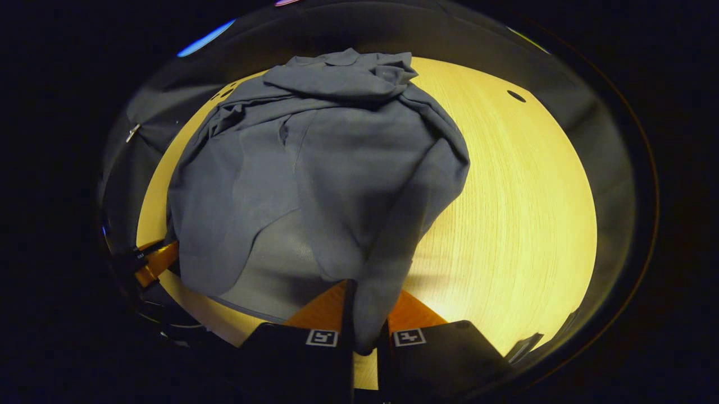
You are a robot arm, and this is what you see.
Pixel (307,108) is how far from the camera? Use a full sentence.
Looking through the camera, pixel (307,108) is about 7.8 in away.
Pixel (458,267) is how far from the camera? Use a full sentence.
Looking through the camera, pixel (458,267) is about 5.2 in away.
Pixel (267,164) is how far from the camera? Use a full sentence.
Looking through the camera, pixel (267,164) is about 6.8 in away.
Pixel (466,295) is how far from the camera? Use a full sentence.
Looking through the camera, pixel (466,295) is about 4.8 in away.
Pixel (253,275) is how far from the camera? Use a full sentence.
Looking through the camera, pixel (253,275) is about 5.4 in away.
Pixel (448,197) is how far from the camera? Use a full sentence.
Looking through the camera, pixel (448,197) is about 5.9 in away.
